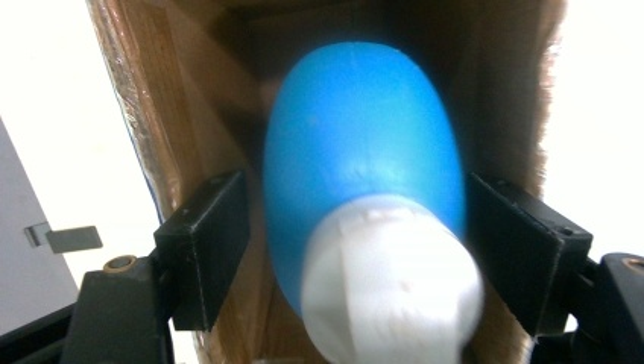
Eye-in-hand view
Is the blue bottle near column 357, row 152 at a shallower depth than the point at column 278, row 26? Reply YES or NO.
=> YES
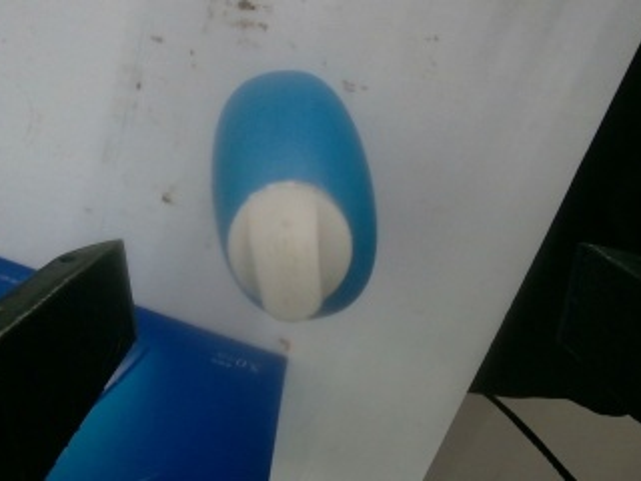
Is the point at column 591, row 115 at a shallower depth than the point at column 283, row 267? Reply YES or NO.
=> NO
